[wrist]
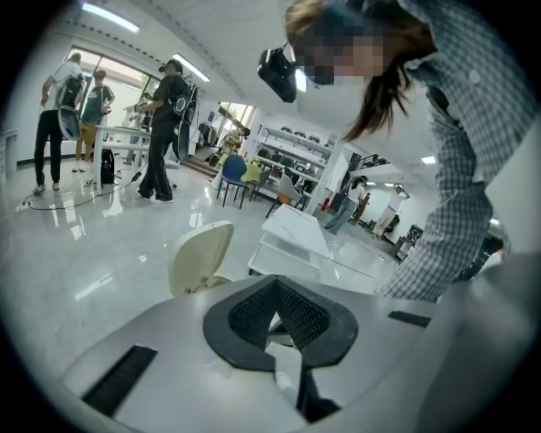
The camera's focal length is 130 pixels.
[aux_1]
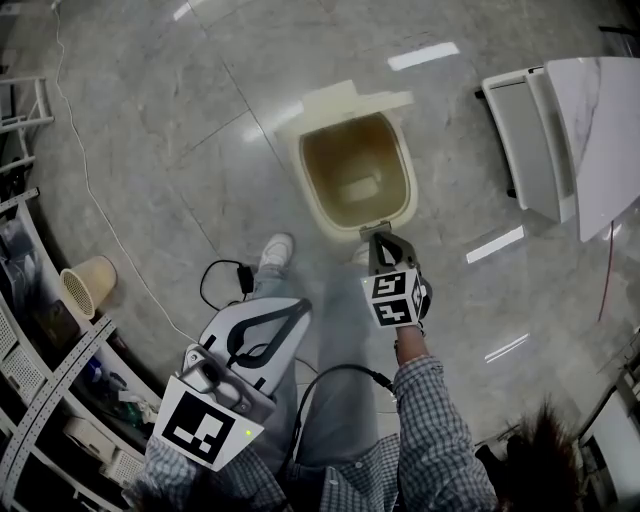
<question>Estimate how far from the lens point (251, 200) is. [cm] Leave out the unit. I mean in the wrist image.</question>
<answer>288</answer>
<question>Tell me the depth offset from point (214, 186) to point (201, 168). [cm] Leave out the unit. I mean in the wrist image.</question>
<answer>96</answer>
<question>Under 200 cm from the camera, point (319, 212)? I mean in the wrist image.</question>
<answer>No.</answer>
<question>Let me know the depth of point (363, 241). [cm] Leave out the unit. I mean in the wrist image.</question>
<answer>346</answer>
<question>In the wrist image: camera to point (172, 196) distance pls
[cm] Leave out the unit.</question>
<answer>141</answer>
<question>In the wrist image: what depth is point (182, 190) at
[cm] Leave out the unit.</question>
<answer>184</answer>
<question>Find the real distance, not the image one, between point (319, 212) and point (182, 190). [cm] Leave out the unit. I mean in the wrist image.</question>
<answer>350</answer>
